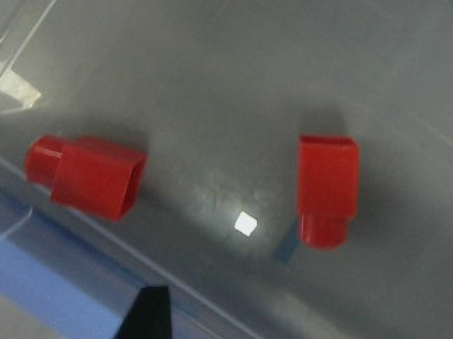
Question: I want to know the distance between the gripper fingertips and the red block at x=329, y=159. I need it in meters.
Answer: 0.129 meters

